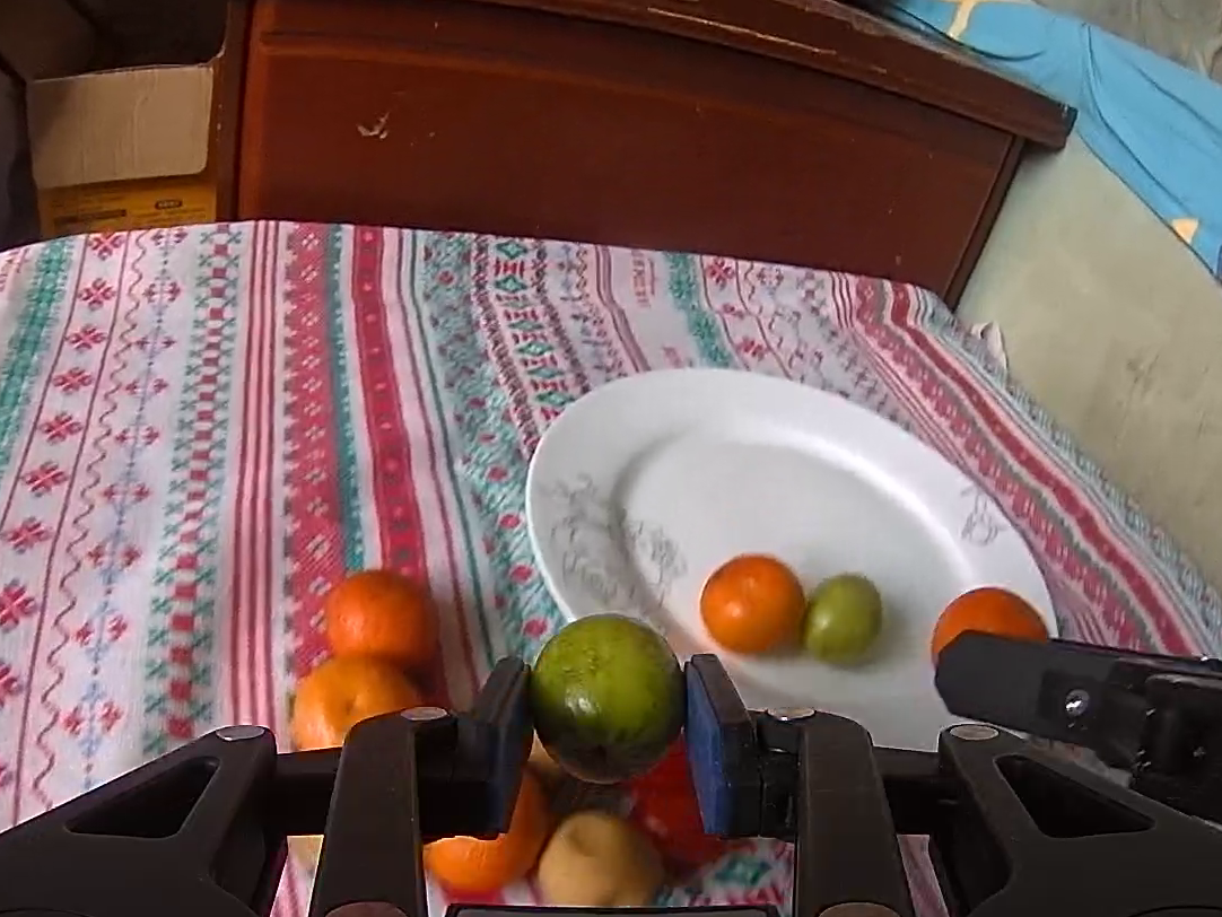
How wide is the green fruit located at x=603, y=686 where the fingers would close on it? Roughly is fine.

28 mm

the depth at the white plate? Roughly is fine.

316 mm

